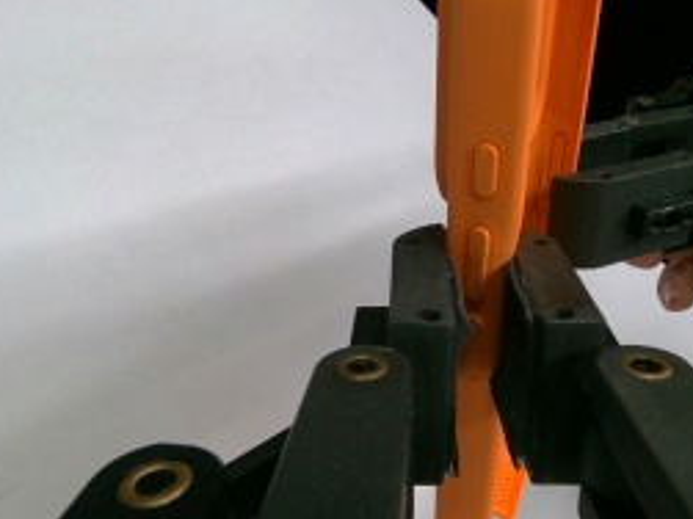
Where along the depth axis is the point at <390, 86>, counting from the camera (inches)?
Approximately 16.8 inches.
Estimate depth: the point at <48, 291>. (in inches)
8.7 inches, roughly.
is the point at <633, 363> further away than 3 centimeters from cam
Yes.
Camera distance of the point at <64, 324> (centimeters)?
Depth: 21.7 centimeters.
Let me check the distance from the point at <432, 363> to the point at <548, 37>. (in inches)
My estimate is 3.1 inches.
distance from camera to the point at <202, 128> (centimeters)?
It's about 31.0 centimeters away.
